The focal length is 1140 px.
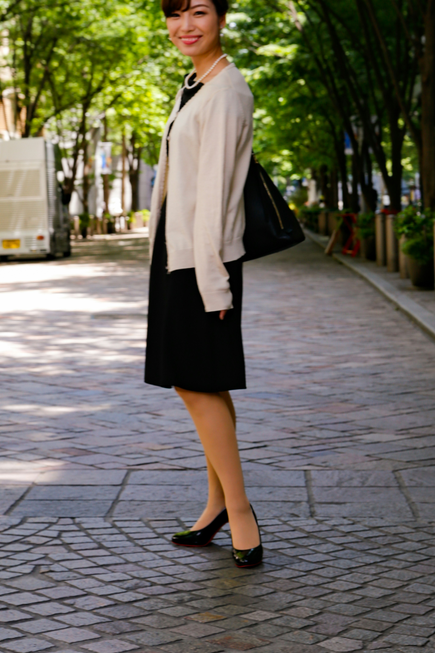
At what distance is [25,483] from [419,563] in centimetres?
203

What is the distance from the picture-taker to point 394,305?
13840 mm

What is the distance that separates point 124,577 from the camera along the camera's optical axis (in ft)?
13.1

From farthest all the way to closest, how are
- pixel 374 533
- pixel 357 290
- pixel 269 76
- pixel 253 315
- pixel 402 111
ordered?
pixel 269 76 → pixel 402 111 → pixel 357 290 → pixel 253 315 → pixel 374 533

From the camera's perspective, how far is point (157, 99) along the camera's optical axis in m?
39.9

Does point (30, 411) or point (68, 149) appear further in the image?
point (68, 149)

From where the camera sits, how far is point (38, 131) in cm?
4009

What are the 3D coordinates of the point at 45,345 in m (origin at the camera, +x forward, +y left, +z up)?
(10.65, 1.60, -0.18)

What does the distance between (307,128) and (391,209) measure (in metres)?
14.1

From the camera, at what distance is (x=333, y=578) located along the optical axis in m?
3.98

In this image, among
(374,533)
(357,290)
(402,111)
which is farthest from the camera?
(402,111)

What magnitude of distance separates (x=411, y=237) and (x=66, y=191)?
81.5 feet

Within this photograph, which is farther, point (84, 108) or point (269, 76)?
point (84, 108)

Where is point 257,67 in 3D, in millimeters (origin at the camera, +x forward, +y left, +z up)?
(26705, -949, 6095)

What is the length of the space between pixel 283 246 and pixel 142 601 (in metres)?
1.26

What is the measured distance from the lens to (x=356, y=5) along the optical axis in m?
21.4

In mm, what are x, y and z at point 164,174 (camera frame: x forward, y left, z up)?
(4017, 186, 537)

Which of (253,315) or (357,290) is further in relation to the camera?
(357,290)

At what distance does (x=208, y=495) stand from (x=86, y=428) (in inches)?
83.4

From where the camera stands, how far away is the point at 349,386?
8.10m

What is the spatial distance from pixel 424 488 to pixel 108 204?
62.6m

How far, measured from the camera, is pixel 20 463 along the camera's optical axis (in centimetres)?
575

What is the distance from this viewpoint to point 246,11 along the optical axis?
2619 centimetres
